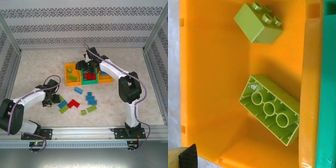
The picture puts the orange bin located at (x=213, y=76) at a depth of 20.5 centimeters.
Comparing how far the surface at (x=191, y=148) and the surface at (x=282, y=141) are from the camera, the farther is the surface at (x=282, y=141).
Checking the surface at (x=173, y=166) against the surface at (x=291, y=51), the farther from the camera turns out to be the surface at (x=291, y=51).
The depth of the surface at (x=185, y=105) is 19.0 centimeters.
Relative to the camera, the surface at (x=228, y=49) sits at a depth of 21.4 centimeters.
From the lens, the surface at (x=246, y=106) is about 21.9 centimeters away.
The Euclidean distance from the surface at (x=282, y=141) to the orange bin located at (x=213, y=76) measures 8.3 centimeters.
